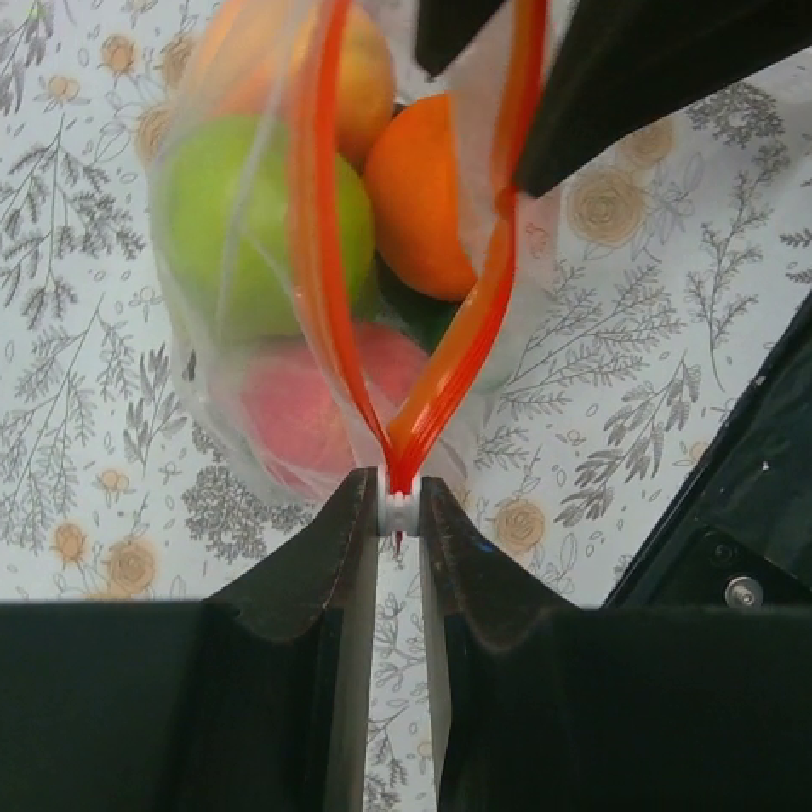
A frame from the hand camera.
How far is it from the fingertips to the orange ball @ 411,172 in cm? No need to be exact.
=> 13 centimeters.
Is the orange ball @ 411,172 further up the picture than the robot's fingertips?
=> Yes.
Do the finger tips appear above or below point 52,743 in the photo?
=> Above.
